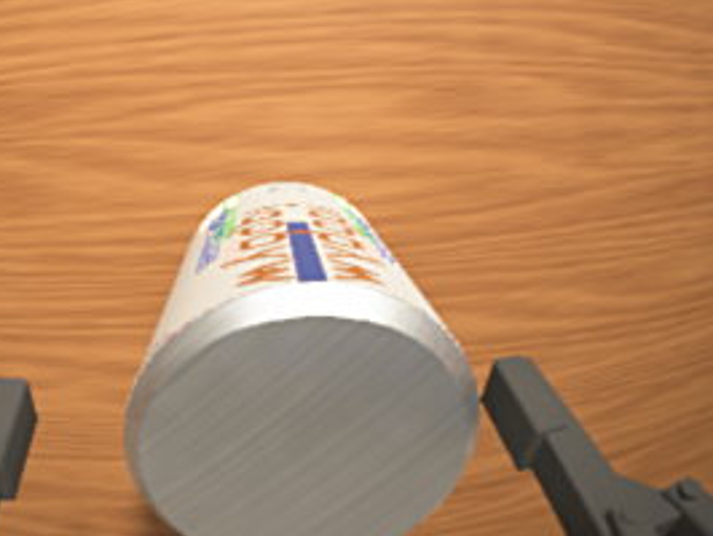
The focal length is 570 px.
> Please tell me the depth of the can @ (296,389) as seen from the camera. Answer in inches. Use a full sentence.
The camera is separated from the can @ (296,389) by 4.1 inches.
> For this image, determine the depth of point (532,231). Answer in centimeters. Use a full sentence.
In camera coordinates, point (532,231) has a depth of 22.6 centimeters.
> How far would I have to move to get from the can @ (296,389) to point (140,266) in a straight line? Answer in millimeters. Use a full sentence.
Going straight from the can @ (296,389) to point (140,266) covers 122 millimeters.
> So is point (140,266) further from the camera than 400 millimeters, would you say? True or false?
False
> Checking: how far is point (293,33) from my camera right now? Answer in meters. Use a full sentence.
Measured from the camera, point (293,33) is 0.185 meters away.
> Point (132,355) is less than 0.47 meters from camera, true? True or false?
True
